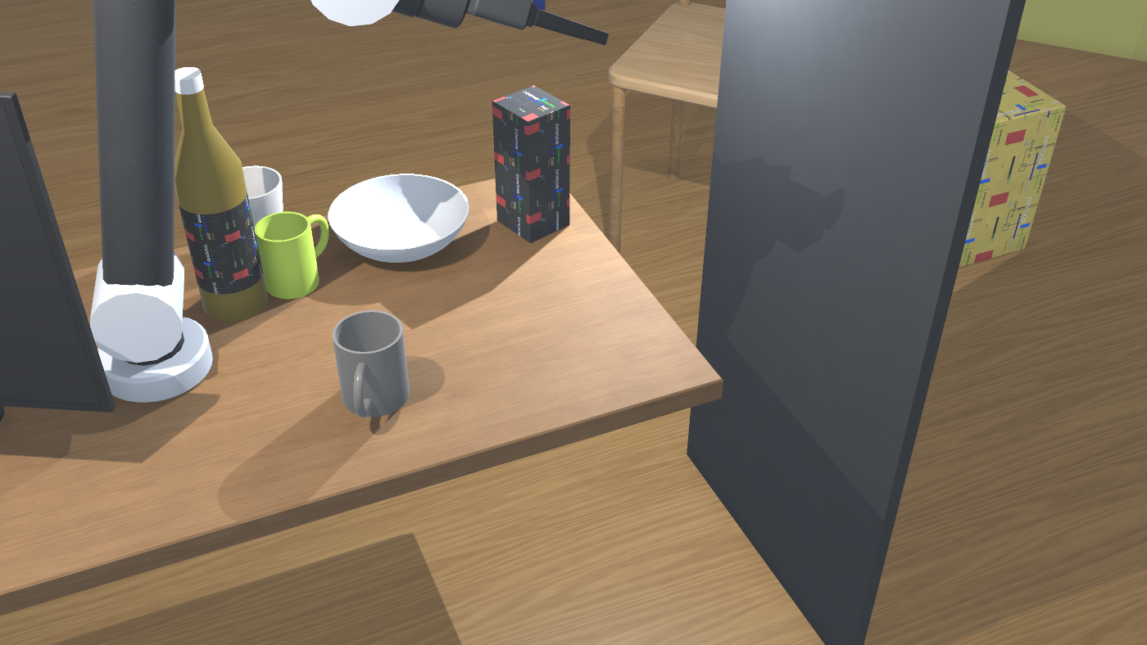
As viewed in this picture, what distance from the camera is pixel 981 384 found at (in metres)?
2.356

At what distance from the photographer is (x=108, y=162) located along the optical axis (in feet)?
3.727

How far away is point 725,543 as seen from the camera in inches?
79.74

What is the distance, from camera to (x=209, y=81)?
338.7cm

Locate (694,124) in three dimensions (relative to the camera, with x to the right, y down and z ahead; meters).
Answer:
(0.327, -0.536, 3.194)

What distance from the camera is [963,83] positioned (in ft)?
4.067

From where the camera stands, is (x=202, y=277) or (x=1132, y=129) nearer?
(x=202, y=277)

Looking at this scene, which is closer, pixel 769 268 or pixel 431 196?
pixel 431 196

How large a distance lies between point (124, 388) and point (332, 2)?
0.483m

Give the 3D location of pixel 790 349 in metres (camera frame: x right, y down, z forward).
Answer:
(0.318, 0.040, 1.729)

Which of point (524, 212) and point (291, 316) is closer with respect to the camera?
point (291, 316)

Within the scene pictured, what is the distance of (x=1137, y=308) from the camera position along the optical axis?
8.377ft

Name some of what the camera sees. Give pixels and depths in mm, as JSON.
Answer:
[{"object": "box", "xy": [532, 162], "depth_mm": 1453}, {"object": "bowl", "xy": [399, 217], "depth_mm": 1559}]

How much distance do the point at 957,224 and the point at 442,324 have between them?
59.7 cm

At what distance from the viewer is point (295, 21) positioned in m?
3.713

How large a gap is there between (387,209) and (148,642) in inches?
32.94

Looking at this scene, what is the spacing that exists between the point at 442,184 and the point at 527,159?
0.511 feet

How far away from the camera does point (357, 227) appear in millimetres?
1527
